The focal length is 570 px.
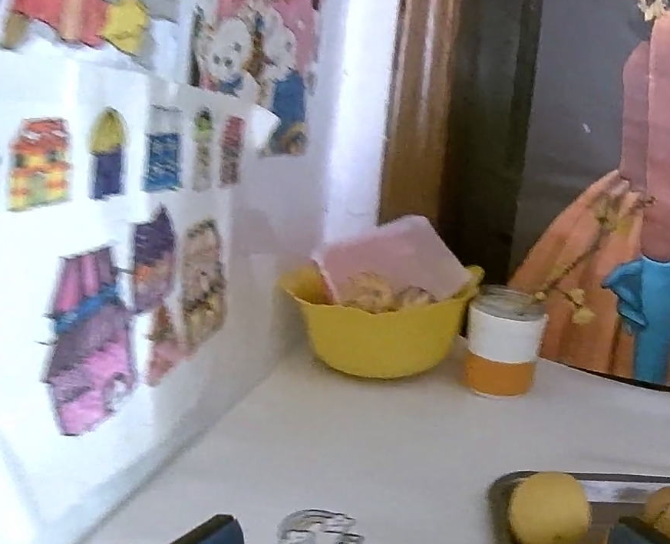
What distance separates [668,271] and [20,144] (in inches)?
34.87

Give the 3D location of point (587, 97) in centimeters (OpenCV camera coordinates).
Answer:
(37.9, -28.9, 80.3)

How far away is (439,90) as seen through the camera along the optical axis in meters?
0.670

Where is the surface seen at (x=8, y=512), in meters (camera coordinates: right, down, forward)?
(-0.185, 0.118, 0.255)

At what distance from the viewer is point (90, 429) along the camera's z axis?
32.9cm

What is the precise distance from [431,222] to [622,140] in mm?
364

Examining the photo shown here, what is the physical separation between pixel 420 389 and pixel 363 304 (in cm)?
12.1

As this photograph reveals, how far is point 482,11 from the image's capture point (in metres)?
0.832

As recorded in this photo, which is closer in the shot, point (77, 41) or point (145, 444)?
point (77, 41)

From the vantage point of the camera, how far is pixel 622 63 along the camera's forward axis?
2.535ft

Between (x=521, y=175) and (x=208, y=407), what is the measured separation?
2.014ft

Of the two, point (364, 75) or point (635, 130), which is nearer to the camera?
point (364, 75)

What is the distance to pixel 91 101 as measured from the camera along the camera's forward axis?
0.300 metres

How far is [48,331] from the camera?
29.4cm

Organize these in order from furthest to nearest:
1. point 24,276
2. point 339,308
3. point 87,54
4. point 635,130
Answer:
point 635,130, point 339,308, point 87,54, point 24,276

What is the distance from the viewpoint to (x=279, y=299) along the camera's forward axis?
24.97 inches

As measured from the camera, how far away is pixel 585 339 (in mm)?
875

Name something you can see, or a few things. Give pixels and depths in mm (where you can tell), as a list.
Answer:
- yellow bowl (379, 334): 552 mm
- metal tray (502, 492)
- white table (360, 457): 454 mm
